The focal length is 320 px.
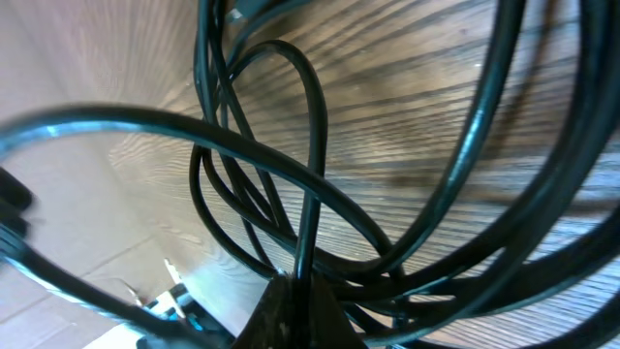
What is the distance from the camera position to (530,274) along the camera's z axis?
0.281 ft

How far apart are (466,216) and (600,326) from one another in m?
0.045

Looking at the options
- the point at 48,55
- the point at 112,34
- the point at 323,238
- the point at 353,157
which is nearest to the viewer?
the point at 353,157

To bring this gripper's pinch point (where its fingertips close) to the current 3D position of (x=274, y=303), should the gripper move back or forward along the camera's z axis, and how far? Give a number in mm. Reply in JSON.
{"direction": "back", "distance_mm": 24}

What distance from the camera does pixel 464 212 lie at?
10.6 cm

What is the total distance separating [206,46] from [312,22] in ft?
0.190

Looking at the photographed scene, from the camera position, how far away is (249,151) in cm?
7.1

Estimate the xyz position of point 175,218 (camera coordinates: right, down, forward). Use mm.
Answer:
(-202, 70, 481)

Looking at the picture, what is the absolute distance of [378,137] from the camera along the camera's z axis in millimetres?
117

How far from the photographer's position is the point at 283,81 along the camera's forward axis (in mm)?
142

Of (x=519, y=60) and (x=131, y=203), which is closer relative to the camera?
(x=519, y=60)

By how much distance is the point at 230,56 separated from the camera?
153mm

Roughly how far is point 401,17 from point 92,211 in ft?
2.830

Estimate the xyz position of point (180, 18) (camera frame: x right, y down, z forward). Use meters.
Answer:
(-0.073, -0.089, 0.180)

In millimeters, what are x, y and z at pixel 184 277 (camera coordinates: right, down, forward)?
(-297, 254, 758)

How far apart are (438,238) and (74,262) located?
876 mm

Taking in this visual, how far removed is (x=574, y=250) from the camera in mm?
80

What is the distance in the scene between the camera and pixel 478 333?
0.422 ft

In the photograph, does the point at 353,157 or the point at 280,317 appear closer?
the point at 280,317

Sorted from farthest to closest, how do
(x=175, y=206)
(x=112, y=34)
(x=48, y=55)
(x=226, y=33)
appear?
(x=48, y=55)
(x=175, y=206)
(x=112, y=34)
(x=226, y=33)

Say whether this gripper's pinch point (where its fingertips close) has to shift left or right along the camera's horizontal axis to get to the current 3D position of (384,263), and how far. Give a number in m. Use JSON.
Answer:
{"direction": "right", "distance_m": 0.024}

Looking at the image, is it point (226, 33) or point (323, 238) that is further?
point (323, 238)

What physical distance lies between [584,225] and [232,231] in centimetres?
26.3

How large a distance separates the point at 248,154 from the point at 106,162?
2.722ft

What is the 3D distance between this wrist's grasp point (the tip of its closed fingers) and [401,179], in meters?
0.054

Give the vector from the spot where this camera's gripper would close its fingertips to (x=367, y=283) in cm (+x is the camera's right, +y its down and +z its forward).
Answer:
(1.9, 0.0, 0.5)

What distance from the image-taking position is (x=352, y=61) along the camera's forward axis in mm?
110
